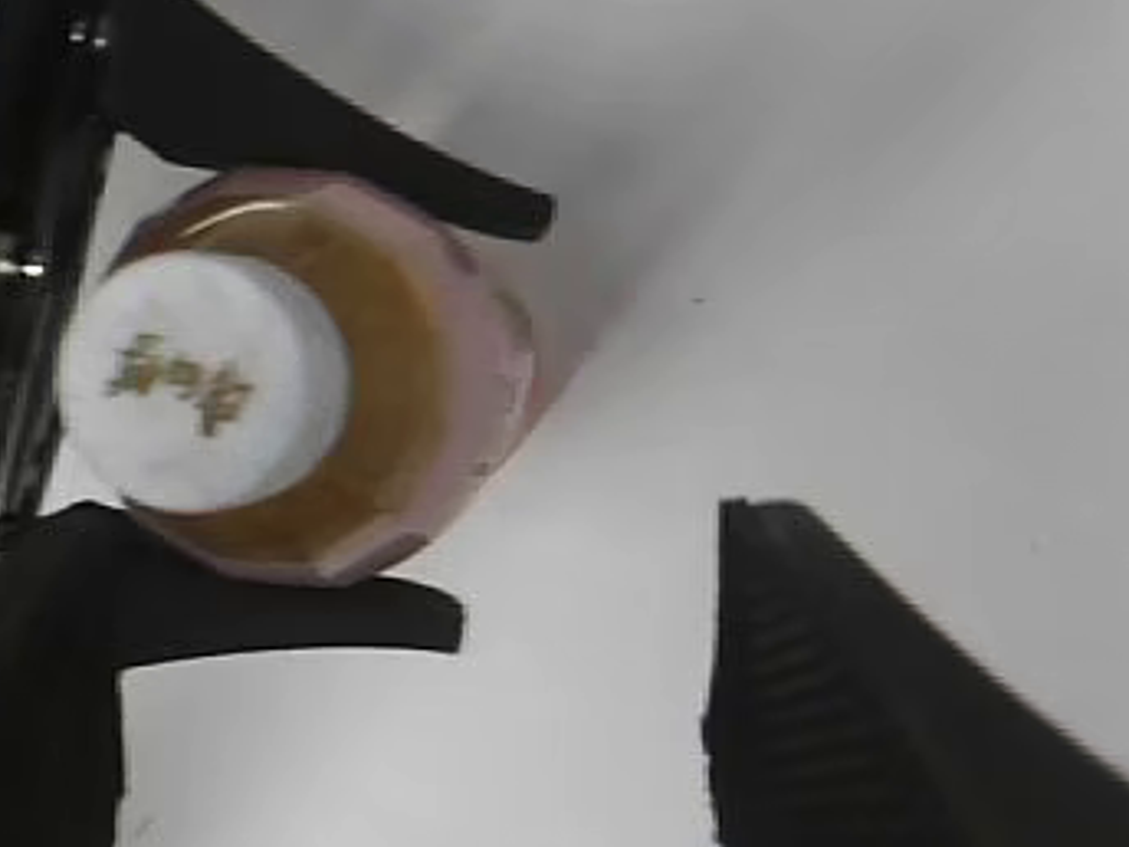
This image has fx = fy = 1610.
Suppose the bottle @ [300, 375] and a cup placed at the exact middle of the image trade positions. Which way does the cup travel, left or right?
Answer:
Left.
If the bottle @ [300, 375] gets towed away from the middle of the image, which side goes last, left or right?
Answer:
Right.
